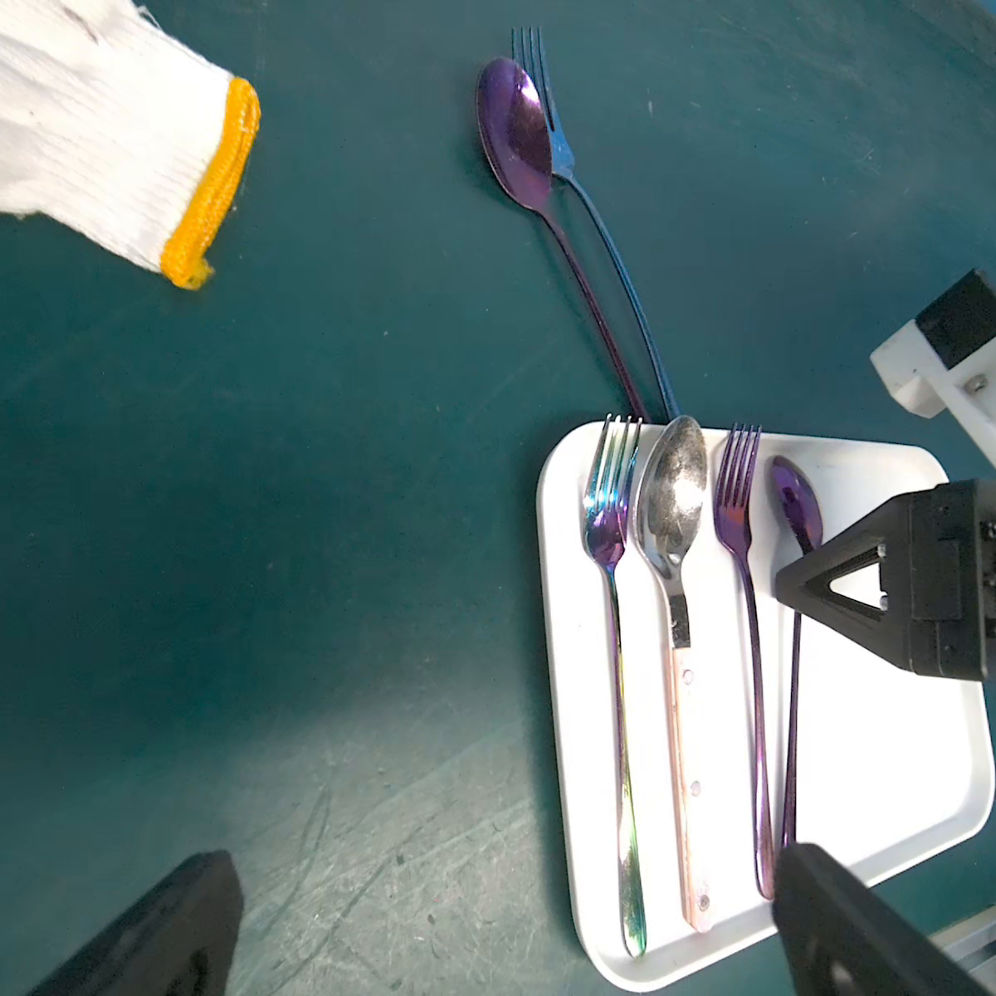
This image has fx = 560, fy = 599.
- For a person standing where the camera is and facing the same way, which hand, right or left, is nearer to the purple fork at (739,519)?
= right
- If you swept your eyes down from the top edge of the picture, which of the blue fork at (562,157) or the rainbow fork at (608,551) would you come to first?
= the blue fork
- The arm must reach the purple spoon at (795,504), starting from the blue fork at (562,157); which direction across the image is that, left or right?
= right
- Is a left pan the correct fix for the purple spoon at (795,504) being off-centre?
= no
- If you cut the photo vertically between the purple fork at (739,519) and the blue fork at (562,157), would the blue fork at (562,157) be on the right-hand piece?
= no
